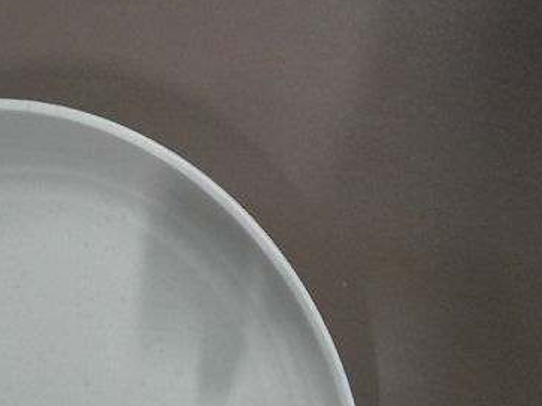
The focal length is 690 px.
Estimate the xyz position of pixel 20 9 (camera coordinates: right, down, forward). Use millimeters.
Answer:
(-78, -60, 213)

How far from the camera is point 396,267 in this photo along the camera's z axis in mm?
193

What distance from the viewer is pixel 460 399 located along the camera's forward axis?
0.19 m

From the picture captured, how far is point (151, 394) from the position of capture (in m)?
0.20

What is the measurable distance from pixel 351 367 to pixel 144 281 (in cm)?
6.4

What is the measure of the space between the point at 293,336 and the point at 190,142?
6.4 cm

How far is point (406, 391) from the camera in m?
0.20

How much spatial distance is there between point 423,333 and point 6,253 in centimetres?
12.3

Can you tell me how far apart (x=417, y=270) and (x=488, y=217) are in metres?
0.02

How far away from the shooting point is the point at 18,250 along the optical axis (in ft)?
0.68

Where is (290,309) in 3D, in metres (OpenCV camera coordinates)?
(0.005, 0.027, 0.179)

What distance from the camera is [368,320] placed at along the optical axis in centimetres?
19.6

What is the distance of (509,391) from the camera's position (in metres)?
0.19

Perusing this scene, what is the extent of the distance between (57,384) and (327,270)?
8.6 centimetres

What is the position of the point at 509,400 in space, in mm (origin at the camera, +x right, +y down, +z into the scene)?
(64, 53, 189)

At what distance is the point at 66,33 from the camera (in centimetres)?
21.0

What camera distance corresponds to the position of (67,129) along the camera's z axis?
18.8 cm

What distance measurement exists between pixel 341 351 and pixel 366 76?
7.8cm
